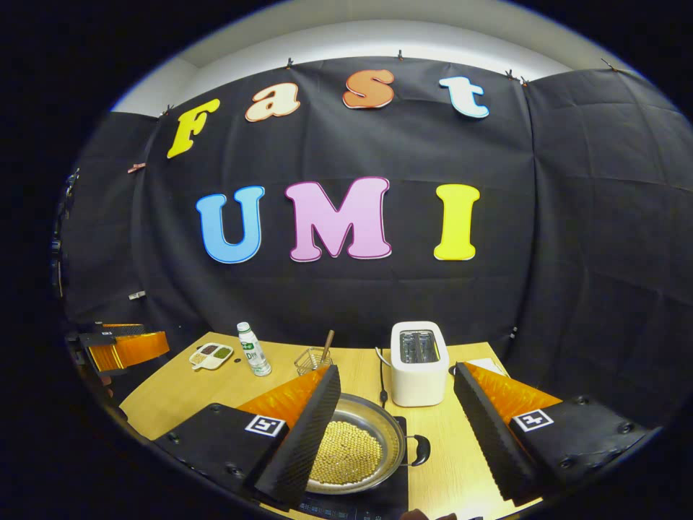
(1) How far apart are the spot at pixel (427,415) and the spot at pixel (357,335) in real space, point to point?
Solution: From the spot at pixel (427,415) to the spot at pixel (357,335) it is 0.51 m.
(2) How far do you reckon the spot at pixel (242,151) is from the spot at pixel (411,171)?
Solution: From the spot at pixel (242,151) to the spot at pixel (411,171) it is 0.68 m.
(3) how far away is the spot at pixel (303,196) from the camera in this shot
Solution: The camera's distance to the spot at pixel (303,196) comes out to 0.80 m.
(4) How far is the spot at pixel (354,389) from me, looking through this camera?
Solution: Looking through the camera, the spot at pixel (354,389) is about 0.54 m away.
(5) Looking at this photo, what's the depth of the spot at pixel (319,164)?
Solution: The spot at pixel (319,164) is at a depth of 0.78 m.
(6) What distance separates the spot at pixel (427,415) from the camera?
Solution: From the lens, the spot at pixel (427,415) is about 0.39 m away.
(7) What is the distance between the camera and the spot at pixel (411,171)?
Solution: Relative to the camera, the spot at pixel (411,171) sits at a depth of 0.74 m.
